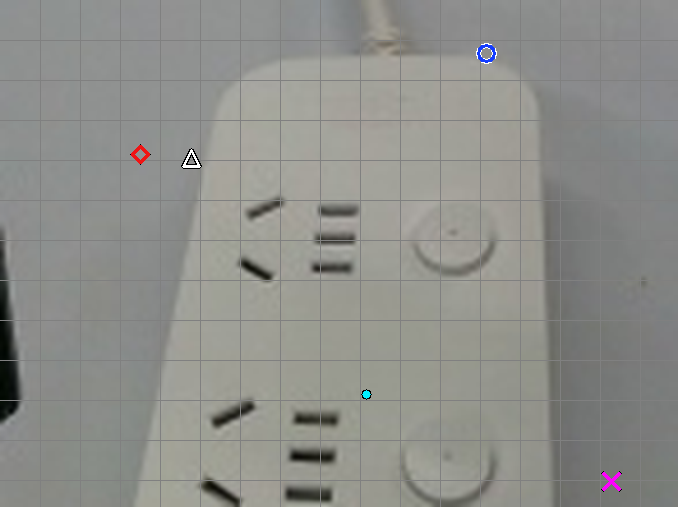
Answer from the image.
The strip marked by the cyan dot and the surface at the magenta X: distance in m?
0.054 m
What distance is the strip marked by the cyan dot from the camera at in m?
0.173 m
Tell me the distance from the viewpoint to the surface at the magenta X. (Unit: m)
0.192 m
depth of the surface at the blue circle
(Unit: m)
0.253 m
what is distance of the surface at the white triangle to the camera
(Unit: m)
0.247 m
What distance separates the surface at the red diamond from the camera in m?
0.250 m
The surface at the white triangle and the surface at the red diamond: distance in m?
0.013 m
